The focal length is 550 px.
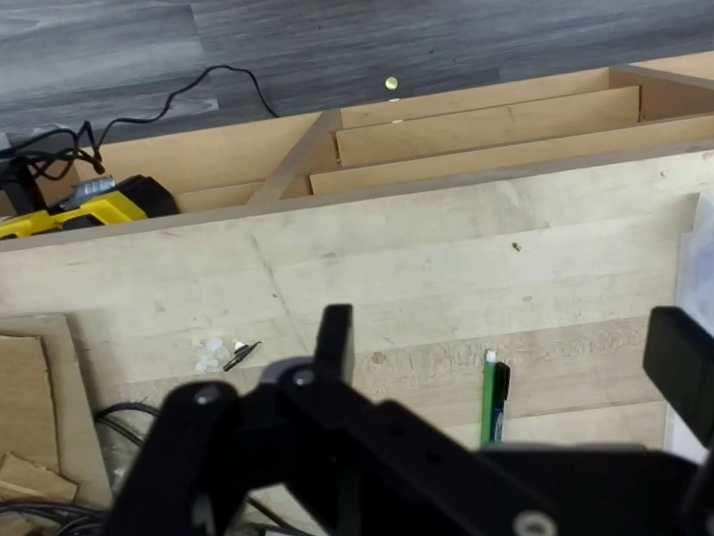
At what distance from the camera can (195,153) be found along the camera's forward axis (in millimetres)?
1252

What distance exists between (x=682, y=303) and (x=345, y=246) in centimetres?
28.4

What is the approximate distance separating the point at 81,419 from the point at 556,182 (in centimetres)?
44.9

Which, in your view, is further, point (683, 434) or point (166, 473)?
point (683, 434)

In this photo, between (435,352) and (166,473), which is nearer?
(166,473)

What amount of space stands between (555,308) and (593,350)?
0.184 feet

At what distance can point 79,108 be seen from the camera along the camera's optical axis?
137.0 centimetres

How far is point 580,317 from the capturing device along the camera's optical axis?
0.451 meters

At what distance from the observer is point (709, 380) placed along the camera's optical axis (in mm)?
123

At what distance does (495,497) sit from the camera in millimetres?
72

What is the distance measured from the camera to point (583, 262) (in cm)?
43.1

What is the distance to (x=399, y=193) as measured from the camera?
42.4cm

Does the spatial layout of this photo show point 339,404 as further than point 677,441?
No

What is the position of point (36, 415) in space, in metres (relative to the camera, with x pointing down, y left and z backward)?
(0.127, 0.272, -0.490)

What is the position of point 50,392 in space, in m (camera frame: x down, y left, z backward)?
(0.105, 0.257, -0.481)

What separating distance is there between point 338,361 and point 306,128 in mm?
1136

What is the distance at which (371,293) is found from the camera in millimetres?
456

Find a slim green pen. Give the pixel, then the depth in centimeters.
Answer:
(489, 399), 48.4 centimeters
